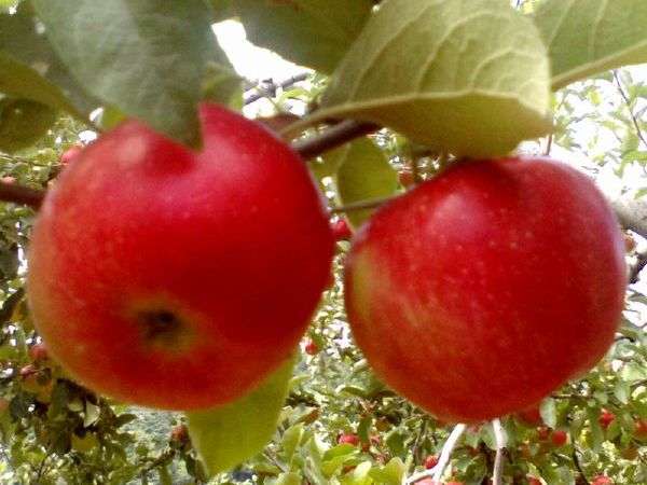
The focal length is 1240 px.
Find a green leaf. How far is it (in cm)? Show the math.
Location: (239, 424)
Edges: (201, 457), (292, 365)
Size in the image = sqrt((292 - 201)^2 + (457 - 365)^2) = 129 px
Actual size: about 4.1 cm
Depth = focal length * actual size / size in the image = 1240 * 4.1 / 129 = 39.4 cm
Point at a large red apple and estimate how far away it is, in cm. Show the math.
Location: (179, 262)
Edges: (47, 346), (311, 180)
Size in the image = sqrt((311 - 47)^2 + (346 - 180)^2) = 312 px
Actual size: about 7.5 cm
Depth = focal length * actual size / size in the image = 1240 * 7.5 / 312 = 29.8 cm
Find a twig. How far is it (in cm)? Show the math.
Location: (332, 138)
Edges: (294, 150), (376, 125)
Size in the image = sqrt((376 - 294)^2 + (150 - 125)^2) = 86 px
Actual size: about 2.4 cm
Depth = focal length * actual size / size in the image = 1240 * 2.4 / 86 = 34.6 cm
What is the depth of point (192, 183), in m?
0.293
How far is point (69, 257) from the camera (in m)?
0.297
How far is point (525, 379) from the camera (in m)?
0.331
